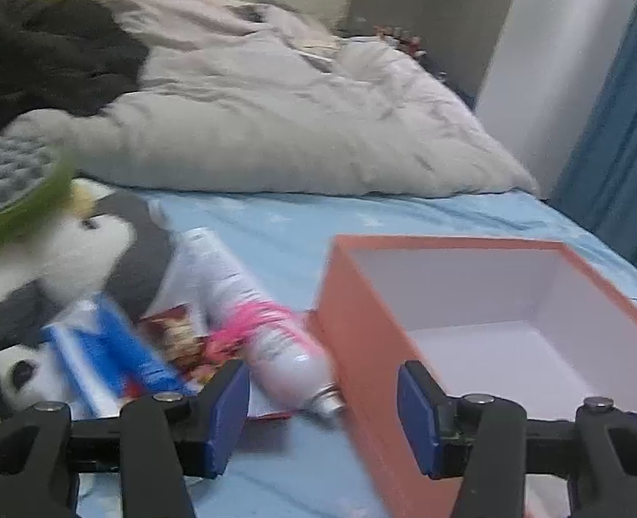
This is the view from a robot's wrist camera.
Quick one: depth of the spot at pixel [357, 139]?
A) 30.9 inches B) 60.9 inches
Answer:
A
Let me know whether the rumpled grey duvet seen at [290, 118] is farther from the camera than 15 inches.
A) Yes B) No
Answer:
A
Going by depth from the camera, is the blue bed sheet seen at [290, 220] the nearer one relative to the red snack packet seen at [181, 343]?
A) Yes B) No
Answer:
B
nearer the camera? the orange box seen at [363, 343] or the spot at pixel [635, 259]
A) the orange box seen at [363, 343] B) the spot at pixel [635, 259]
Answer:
A
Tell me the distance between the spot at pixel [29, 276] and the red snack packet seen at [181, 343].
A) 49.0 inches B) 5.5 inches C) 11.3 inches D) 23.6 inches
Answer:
B
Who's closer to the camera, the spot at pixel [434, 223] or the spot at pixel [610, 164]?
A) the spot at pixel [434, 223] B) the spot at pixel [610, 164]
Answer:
A
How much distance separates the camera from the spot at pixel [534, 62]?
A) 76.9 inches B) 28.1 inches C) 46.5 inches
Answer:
A
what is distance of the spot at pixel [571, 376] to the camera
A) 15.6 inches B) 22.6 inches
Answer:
B
